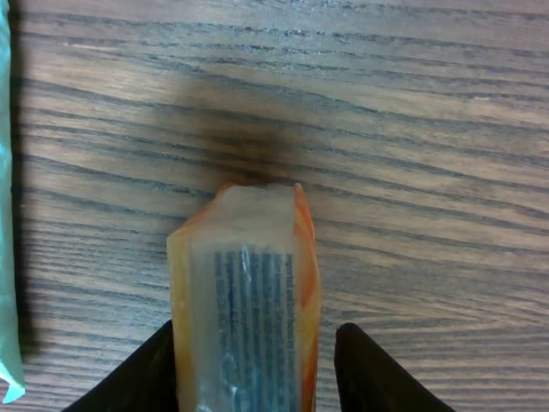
Need the closer of the spot at column 175, row 68 and the spot at column 347, row 342 to the camera. -> It looks like the spot at column 347, row 342 is nearer.
Estimate the distance between the camera and the spot at column 164, row 213. -> I'd estimate 4.5 inches.
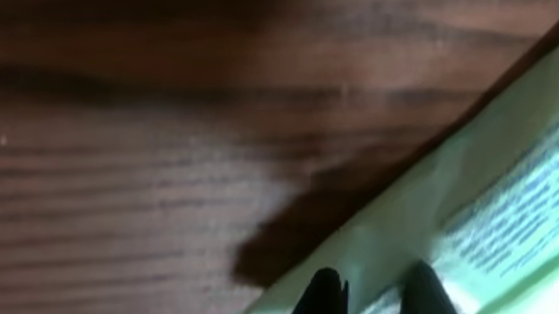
Estimate the distance between the camera and the spot at column 201, row 105. -> I'd estimate 3.9 inches.
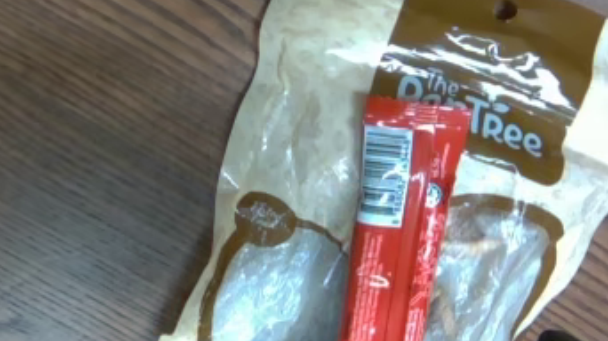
Estimate the distance between the camera and the spot at column 100, row 318. -> I'd estimate 9.2 inches.
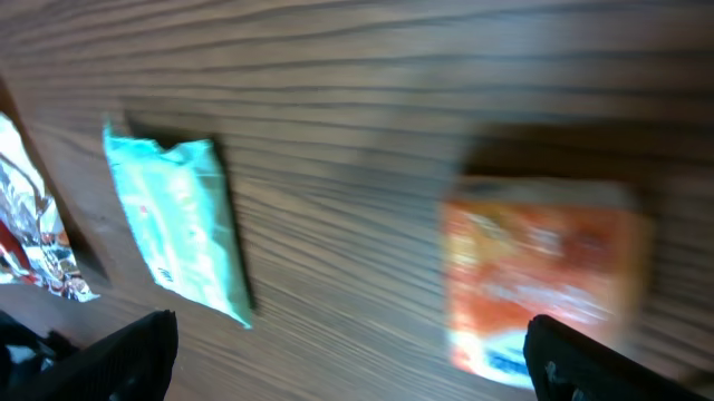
Estimate the distance between the camera and the spot at column 661, row 287. -> I'd estimate 4.6 inches.
